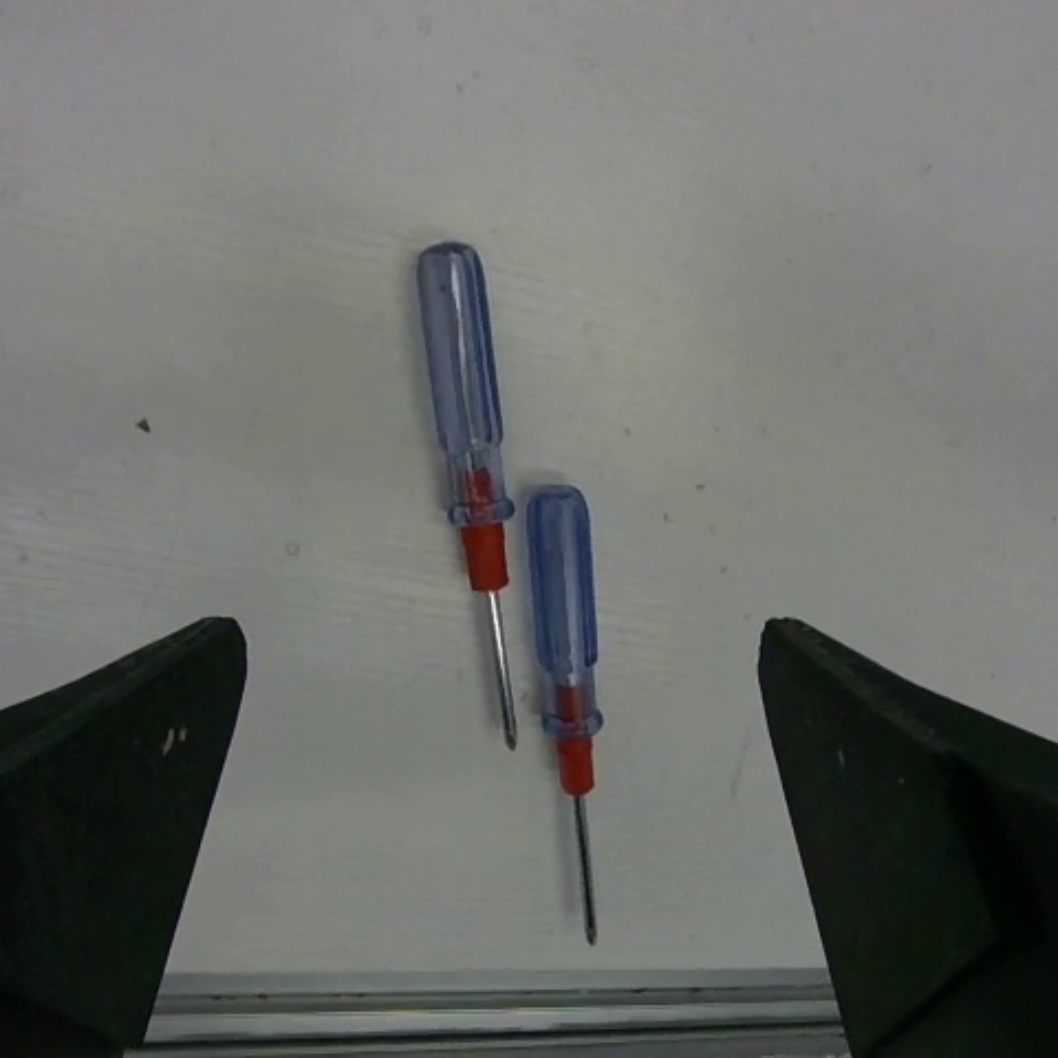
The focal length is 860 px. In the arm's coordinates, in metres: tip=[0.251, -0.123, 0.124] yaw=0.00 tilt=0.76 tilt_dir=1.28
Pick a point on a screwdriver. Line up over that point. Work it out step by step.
Screwdriver: at (558, 516)
Going straight down, the gripper lands at: (408, 533)
Offset right in the image ≈ 0.044 m
Offset up in the image ≈ 0.005 m
Image right, in the arm's axes = (cos(yaw), sin(yaw)) = (cos(0.00), sin(0.00)) = (1.000, 0.000)
Image up, in the arm's axes = (-sin(yaw), cos(yaw)) = (0.000, 1.000)
Move = offset right × image right + offset up × image up = 0.044 × (1.000, 0.000) + 0.005 × (0.000, 1.000) = (0.044, 0.005) m
Target = tip + move = (0.251, -0.123) + (0.044, 0.005) = (0.295, -0.118) m
Length of the move = √(0.044² + 0.005²) = 0.044 m
Lined up to begin with (within 0.02 m)? 0.044 ≥ 0.02, so no
